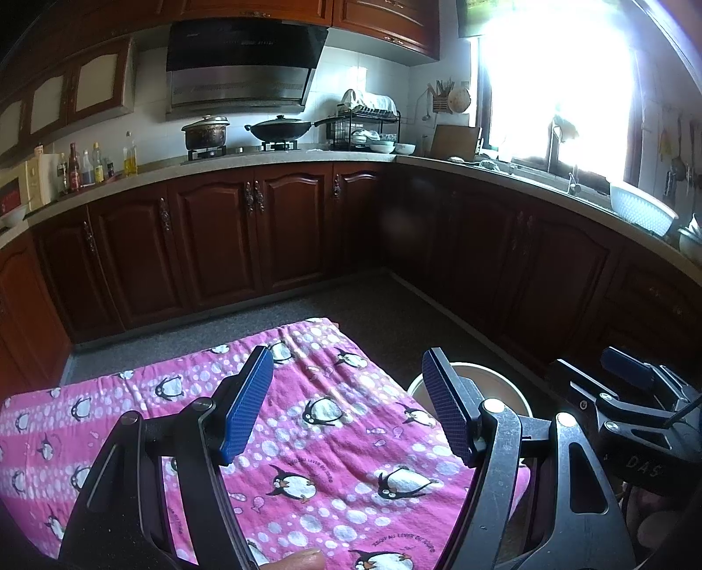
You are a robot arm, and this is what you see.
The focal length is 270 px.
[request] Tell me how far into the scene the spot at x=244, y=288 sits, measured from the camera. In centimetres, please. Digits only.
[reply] 132.2
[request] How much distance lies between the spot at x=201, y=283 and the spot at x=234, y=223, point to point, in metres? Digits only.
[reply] 0.332
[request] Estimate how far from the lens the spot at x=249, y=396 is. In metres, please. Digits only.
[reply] 0.092
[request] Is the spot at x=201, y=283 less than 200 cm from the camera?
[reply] Yep
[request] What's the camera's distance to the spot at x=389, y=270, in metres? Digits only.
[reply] 1.734
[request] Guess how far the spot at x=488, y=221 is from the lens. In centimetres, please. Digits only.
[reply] 103.3
